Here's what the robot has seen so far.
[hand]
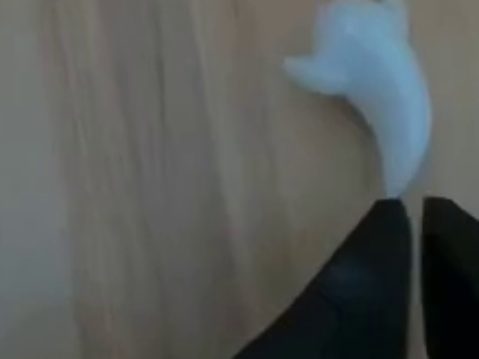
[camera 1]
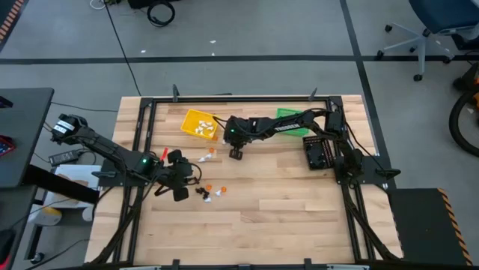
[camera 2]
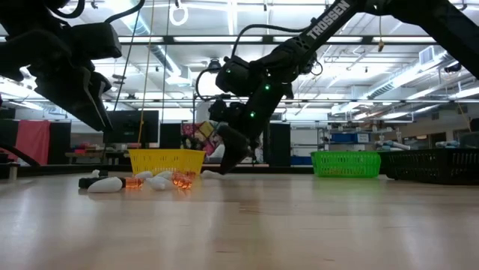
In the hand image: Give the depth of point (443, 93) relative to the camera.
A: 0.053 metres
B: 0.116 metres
B

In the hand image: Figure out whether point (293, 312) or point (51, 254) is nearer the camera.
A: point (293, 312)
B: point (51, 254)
A

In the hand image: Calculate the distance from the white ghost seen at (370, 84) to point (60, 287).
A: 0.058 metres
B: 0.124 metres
A

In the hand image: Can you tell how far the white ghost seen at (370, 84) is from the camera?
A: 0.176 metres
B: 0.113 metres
B

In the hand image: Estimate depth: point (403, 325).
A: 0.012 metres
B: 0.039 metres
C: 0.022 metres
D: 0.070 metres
D

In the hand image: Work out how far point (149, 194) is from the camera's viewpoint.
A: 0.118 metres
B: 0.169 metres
A

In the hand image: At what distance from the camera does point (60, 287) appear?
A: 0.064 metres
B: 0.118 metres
B

